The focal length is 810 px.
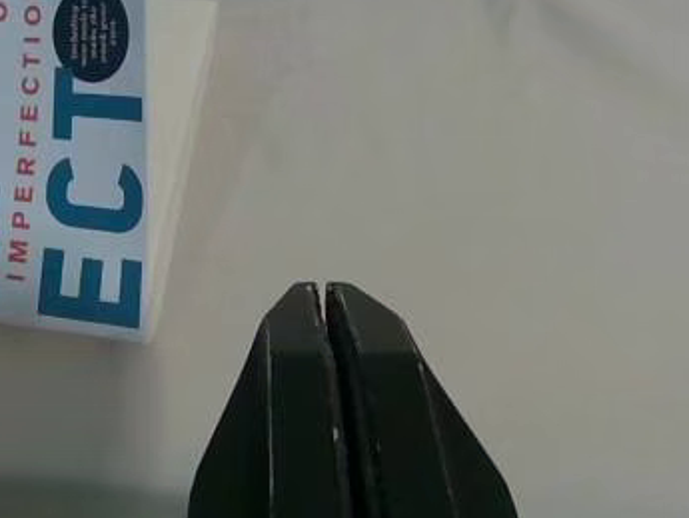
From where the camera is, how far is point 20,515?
0.32 m

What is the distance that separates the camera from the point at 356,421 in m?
0.08

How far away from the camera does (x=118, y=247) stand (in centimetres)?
28.8

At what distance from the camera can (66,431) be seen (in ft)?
0.99

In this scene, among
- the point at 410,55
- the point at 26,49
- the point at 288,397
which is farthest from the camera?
the point at 410,55

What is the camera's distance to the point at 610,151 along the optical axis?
0.33m

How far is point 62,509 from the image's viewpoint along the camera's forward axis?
31.2cm

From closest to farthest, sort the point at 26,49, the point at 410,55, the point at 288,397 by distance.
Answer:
1. the point at 288,397
2. the point at 26,49
3. the point at 410,55

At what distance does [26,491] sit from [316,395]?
270 millimetres

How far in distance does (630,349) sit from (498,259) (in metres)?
0.06

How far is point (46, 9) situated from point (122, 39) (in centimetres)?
3.8

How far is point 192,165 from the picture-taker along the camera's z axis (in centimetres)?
31.8

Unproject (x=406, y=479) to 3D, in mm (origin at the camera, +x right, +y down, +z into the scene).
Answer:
(5, 19, 73)

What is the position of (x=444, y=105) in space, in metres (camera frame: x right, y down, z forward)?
(0.040, -0.064, 0.336)

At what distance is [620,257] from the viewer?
0.32 m

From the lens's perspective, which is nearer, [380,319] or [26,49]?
[380,319]

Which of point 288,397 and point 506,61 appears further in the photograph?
point 506,61

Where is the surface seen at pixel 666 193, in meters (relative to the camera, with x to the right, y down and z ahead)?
(0.125, -0.026, 0.331)

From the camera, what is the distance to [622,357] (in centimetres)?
31.2

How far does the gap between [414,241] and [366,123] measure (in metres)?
0.05

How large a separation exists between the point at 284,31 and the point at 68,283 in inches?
5.60

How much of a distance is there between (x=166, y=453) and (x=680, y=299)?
202 mm

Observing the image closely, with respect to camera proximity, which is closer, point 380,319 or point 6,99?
point 380,319
